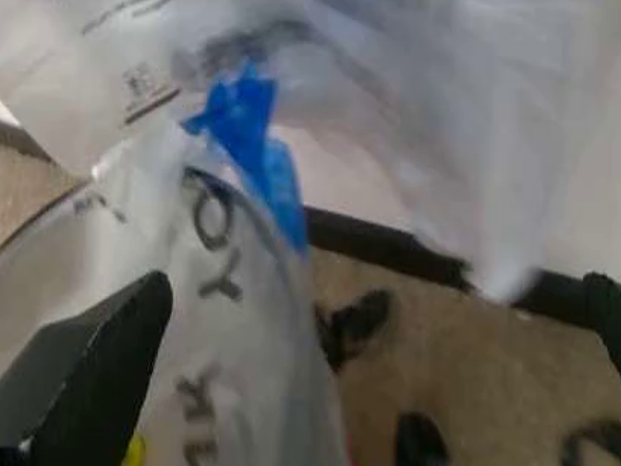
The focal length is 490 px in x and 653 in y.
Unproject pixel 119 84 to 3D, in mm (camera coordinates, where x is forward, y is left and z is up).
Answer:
(317, 120, 69)

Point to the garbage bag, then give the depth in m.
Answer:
(343, 32), 0.262 m

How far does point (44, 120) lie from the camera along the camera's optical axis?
308 millimetres

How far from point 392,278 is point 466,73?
0.307 m

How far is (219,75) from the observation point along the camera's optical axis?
33.5 cm

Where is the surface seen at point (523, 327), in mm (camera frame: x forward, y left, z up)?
(435, -191, -63)

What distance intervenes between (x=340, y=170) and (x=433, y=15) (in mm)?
236

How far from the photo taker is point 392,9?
8.53 inches

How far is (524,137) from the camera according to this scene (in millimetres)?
192

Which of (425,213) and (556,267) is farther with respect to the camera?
(556,267)

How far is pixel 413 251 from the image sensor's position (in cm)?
46.3

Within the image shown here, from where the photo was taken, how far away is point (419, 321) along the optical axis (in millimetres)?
469

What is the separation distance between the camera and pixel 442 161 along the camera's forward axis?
25.1 centimetres

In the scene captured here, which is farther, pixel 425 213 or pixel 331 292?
pixel 331 292

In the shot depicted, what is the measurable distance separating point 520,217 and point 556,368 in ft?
0.802

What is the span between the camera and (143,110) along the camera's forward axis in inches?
13.06

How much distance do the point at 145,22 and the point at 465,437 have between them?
1.126ft

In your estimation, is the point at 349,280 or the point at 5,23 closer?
the point at 5,23
